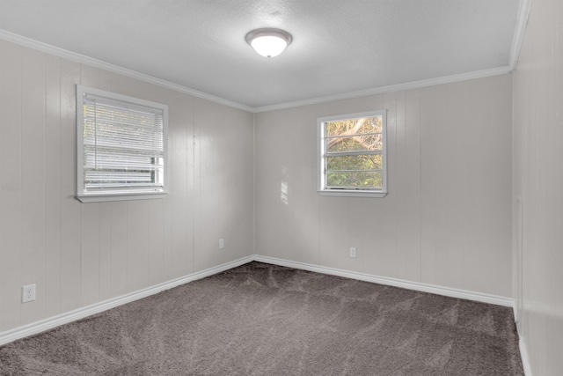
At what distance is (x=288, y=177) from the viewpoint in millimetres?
4805

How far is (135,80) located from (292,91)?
5.89ft

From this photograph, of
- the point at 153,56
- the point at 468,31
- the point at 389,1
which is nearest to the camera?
the point at 389,1

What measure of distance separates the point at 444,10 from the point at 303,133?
260 cm

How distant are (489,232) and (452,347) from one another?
141 centimetres

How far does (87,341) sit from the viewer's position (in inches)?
102

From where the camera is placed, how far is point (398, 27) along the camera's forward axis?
8.09 ft

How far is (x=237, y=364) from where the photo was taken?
7.52 ft

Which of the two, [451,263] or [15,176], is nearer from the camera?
[15,176]

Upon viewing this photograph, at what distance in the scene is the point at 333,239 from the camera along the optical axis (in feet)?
14.5

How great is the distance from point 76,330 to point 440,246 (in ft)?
11.8

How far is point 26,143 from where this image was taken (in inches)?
105

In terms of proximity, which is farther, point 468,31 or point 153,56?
point 153,56

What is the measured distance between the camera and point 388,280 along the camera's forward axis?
3.99m

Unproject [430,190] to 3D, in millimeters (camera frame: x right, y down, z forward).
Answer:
(1656, 29, 3711)

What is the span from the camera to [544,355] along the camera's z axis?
4.78 feet

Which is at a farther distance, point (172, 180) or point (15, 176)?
point (172, 180)

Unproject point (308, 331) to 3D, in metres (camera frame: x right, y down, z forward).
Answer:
(0.22, 1.20, 2.80)

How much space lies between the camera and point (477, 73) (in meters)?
3.39

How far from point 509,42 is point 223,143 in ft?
10.8

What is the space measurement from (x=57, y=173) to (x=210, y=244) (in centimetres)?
203

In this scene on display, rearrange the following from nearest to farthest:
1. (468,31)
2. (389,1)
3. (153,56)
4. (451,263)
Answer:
(389,1), (468,31), (153,56), (451,263)

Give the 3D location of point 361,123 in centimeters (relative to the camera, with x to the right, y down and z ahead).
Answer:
(101, -82, 424)
